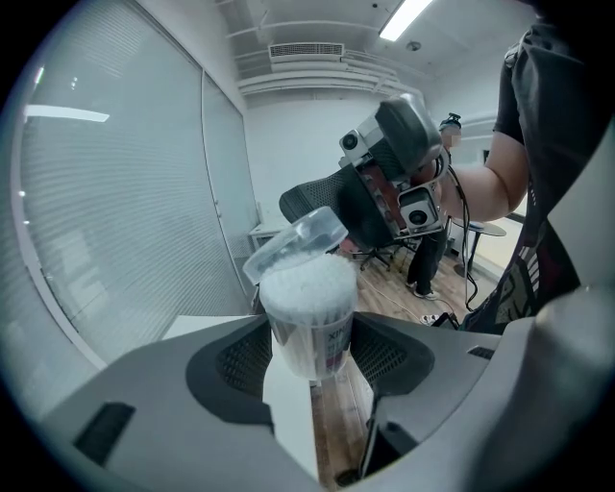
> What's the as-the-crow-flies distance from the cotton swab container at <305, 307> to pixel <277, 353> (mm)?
437
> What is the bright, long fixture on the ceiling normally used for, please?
Lighting the room
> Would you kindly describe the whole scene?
A gripper in the foreground holds a clear plastic container packed with white-tipped swabs, its lid open. Behind it, someone in dark clothing holds another gripper device with cameras attached, and another person stands farther back. The room has frosted glass panels on the left, a wood-look floor, and pipes and a lit lamp overhead.
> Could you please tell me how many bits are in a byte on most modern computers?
Eight bits
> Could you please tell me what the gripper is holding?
A clear container of cotton swabs
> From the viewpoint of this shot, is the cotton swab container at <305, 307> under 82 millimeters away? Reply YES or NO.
YES.
